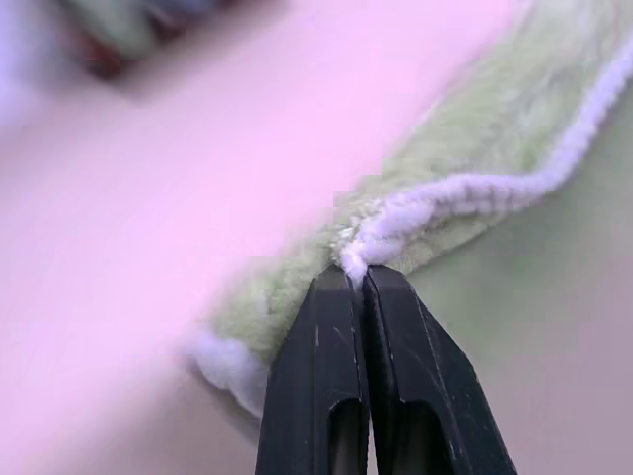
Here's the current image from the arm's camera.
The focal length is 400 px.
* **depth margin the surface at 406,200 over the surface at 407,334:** 3.1 cm
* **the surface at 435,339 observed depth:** 6.8 cm
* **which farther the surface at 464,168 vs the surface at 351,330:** the surface at 464,168
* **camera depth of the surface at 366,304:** 8.0 cm
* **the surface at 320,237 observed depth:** 9.7 cm
